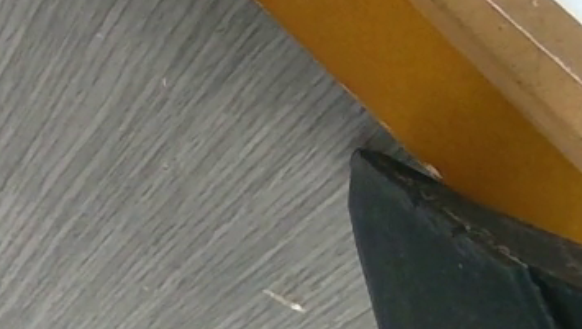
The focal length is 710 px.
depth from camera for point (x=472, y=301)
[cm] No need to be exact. Approximately 10 cm.
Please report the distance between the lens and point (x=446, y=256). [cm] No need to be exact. Approximately 11 cm.
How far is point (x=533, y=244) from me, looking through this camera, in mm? Approximately 102 mm.
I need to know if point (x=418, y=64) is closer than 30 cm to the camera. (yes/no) Yes.
